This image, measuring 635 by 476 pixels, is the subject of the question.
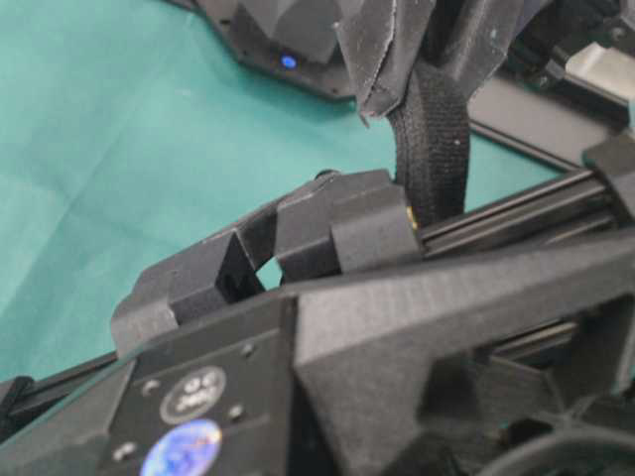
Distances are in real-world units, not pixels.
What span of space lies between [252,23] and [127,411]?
1.596 feet

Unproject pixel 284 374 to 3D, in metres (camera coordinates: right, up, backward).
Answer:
(-0.004, -0.017, -0.086)

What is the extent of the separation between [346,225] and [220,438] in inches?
1.82

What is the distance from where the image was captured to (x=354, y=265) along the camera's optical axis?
11.2 cm

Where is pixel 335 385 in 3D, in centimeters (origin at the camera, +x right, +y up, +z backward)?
(0.3, -1.9, -9.0)

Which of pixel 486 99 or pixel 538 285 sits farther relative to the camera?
pixel 486 99

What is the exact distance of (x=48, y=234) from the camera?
364mm

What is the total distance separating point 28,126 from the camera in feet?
1.310

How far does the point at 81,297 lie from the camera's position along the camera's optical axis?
352 millimetres

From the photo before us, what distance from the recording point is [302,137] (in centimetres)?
50.5

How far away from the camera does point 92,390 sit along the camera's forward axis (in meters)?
0.103

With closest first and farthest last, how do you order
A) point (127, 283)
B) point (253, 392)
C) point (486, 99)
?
point (253, 392)
point (127, 283)
point (486, 99)

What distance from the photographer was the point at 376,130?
55.2cm

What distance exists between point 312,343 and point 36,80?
1.299ft

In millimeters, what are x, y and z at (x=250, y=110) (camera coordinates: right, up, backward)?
(-49, 105, -497)

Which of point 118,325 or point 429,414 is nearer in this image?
point 429,414

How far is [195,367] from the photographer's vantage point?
0.096 meters

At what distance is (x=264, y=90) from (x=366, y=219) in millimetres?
426

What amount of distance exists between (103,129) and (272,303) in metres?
0.360

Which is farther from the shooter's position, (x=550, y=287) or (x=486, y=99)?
(x=486, y=99)

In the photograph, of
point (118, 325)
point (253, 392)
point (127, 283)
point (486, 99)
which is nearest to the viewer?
point (253, 392)

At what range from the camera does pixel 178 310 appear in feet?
0.413
